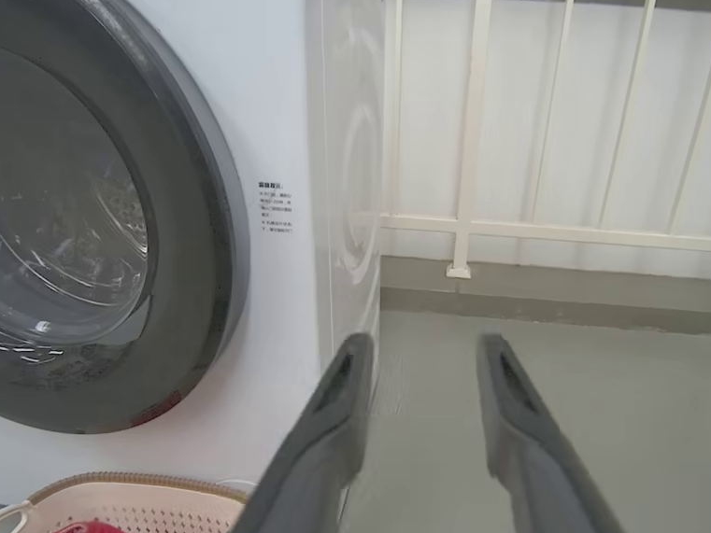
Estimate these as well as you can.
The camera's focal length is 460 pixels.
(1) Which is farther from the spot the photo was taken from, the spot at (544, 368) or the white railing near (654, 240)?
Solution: the white railing near (654, 240)
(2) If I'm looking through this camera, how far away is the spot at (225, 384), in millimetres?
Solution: ~521 mm
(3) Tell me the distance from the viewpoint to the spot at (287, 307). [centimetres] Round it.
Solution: ~47 cm
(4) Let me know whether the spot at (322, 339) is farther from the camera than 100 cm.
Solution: nope
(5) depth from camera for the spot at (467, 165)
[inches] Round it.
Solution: ~46 in
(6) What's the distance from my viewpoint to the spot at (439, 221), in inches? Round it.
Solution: ~49 in
